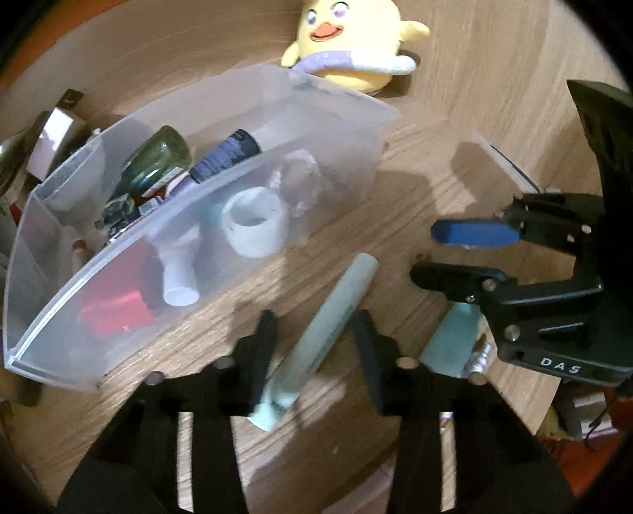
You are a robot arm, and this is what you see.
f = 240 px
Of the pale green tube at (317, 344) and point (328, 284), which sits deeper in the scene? point (328, 284)
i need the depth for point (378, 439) 9.4 cm
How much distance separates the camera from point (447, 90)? 24.8 cm
